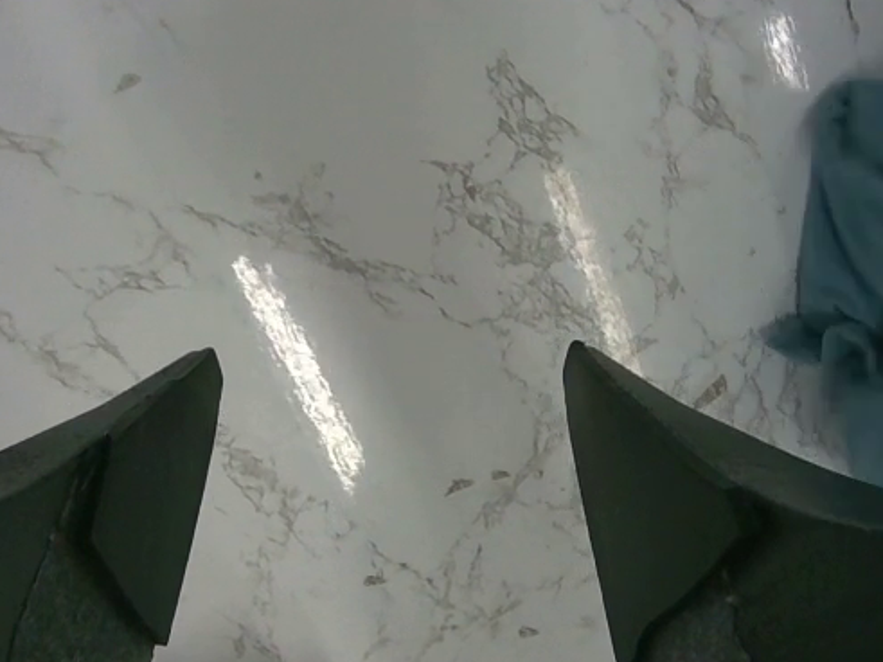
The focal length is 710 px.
What is the forward (approach-axis) distance from the jaw tips to the blue cloth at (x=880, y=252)? (in cm) 12.4
Left or right of the gripper: the blue cloth? right
